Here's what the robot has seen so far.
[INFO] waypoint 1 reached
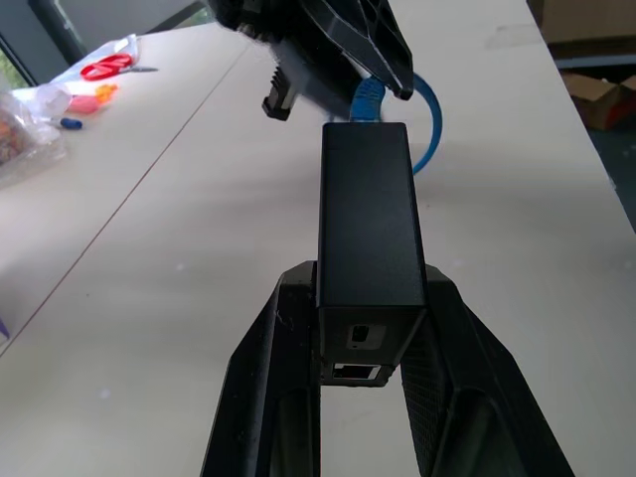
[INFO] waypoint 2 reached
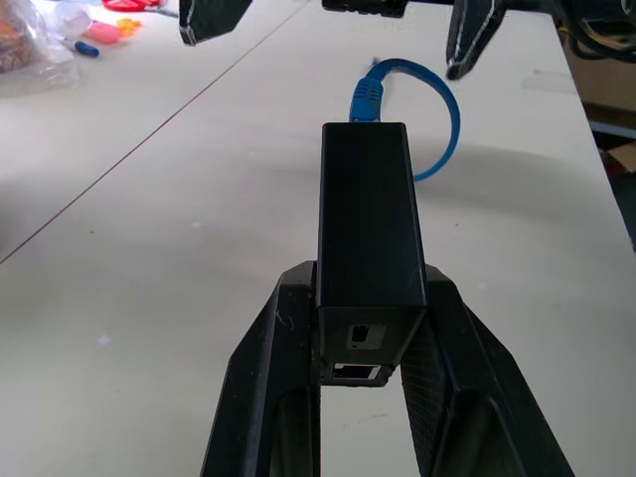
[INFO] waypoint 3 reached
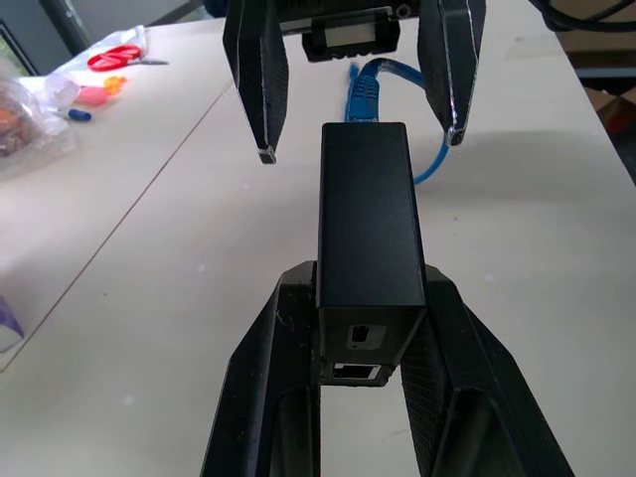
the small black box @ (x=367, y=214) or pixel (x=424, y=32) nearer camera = small black box @ (x=367, y=214)
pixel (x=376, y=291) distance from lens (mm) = 66
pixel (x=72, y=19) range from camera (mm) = 863
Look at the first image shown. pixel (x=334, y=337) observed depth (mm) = 74
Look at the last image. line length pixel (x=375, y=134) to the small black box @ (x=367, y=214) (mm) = 22
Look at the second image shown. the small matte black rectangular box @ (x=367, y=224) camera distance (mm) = 74
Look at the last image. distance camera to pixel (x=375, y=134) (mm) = 86
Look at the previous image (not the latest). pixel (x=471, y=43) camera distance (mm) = 98
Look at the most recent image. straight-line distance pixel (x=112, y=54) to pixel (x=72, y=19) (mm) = 372
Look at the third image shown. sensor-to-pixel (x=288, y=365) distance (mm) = 62
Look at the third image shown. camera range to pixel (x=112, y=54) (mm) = 631
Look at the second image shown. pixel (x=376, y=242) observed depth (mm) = 72
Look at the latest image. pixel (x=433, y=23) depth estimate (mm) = 110
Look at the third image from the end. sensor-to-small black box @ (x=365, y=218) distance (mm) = 74
